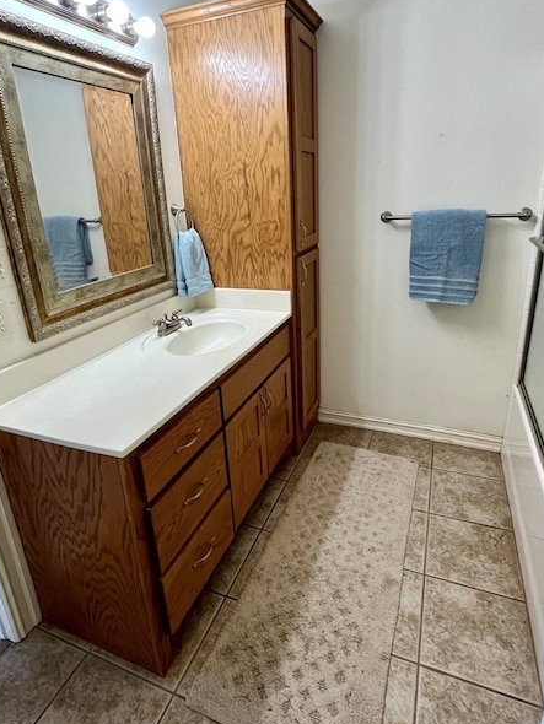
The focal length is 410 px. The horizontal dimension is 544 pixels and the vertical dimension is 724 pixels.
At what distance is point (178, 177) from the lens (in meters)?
1.86

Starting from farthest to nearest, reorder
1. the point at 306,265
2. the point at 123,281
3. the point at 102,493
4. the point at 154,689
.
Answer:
the point at 306,265 > the point at 123,281 > the point at 154,689 > the point at 102,493

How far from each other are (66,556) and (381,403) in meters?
1.71

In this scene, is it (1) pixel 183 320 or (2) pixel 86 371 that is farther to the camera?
(1) pixel 183 320

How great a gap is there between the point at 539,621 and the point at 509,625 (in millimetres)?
128

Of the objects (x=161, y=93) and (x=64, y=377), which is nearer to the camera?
(x=64, y=377)

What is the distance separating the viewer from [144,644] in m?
1.30

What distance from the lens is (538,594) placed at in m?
1.40

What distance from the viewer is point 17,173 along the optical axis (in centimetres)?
116

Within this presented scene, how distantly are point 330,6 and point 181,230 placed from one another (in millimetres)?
1218

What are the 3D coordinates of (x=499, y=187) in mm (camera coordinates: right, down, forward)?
(997, -782, 1780)

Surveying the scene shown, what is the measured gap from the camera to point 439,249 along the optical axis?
1.90 meters

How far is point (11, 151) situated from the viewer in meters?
1.14

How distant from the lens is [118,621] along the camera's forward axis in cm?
130

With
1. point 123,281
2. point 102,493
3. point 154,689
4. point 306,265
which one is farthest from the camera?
point 306,265

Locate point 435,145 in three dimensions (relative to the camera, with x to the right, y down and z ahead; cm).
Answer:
(74, -99, 180)

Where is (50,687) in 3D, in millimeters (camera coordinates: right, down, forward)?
(-661, 955, 1324)

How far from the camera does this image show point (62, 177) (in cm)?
132

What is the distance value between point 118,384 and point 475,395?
1.77 meters

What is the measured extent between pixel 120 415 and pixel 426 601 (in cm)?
122

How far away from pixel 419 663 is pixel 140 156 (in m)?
2.03

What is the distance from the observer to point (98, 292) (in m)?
1.51

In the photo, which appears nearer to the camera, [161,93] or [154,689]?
[154,689]
